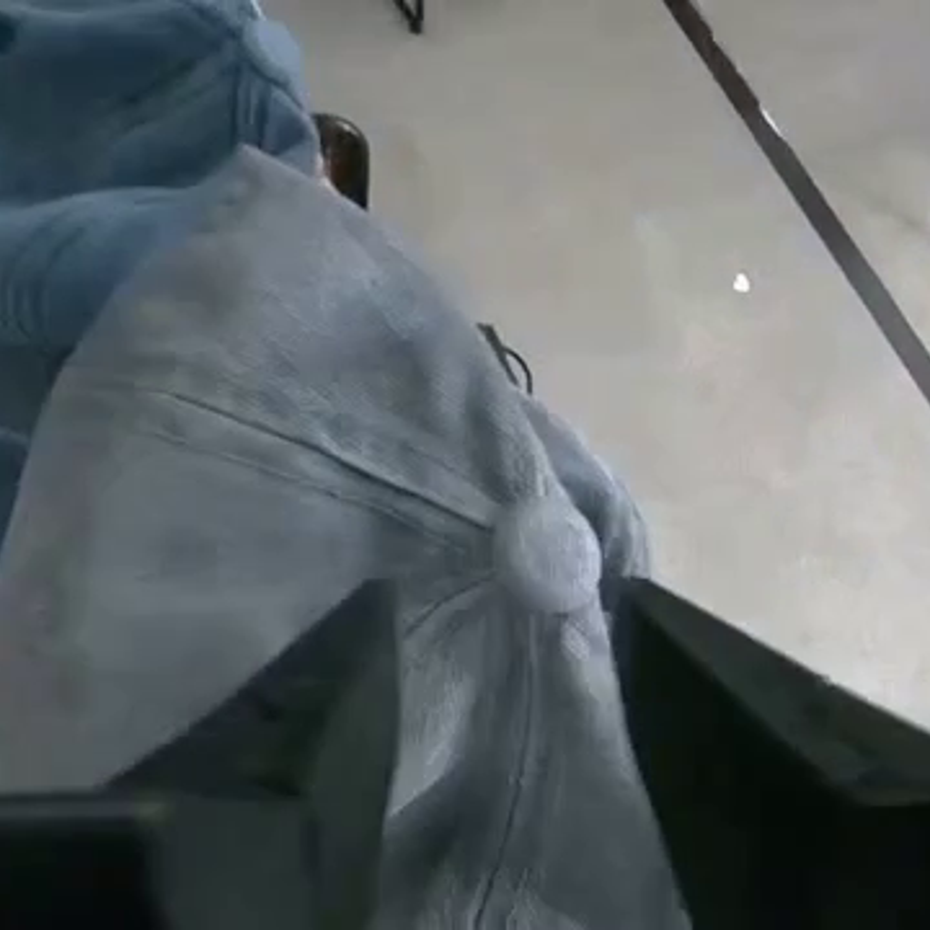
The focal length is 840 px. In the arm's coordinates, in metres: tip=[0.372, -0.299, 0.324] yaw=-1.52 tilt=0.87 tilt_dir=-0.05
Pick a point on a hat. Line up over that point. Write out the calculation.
Hat: at (295, 448)
Where the gripper would land: (504, 632)
Gap right in the image ≈ -0.031 m
Gap up in the image ≈ 0.023 m
Image right, in the arm's axes = (cos(yaw), sin(yaw)) = (cos(-1.52), sin(-1.52)) = (0.051, -0.999)
Image up, in the arm's axes = (-sin(yaw), cos(yaw)) = (0.999, 0.051)
Move = gap right × image right + gap up × image up = -0.031 × (0.051, -0.999) + 0.023 × (0.999, 0.051) = (0.021, 0.032) m
Target = tip + move = (0.372, -0.299) + (0.021, 0.032) = (0.393, -0.267) m
Length of the move = √(0.021² + 0.032²) = 0.038 m
Already lined up (within 0.02 m)? 0.038 ≥ 0.02, so no
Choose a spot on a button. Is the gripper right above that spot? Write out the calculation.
Button: at (546, 551)
Where the gripper would land: (504, 632)
Gap right in the image ≈ 0.006 m
Gap up in the image ≈ 0.011 m
Image right, in the arm's axes = (cos(yaw), sin(yaw)) = (cos(-1.52), sin(-1.52)) = (0.051, -0.999)
Image up, in the arm's axes = (-sin(yaw), cos(yaw)) = (0.999, 0.051)
Move = gap right × image right + gap up × image up = 0.006 × (0.051, -0.999) + 0.011 × (0.999, 0.051) = (0.011, -0.005) m
Target = tip + move = (0.372, -0.299) + (0.011, -0.005) = (0.383, -0.304) m
Length of the move = √(0.011² + (-0.005)²) = 0.012 m
Lined up (within 0.02 m)? 0.012 < 0.02, so yes
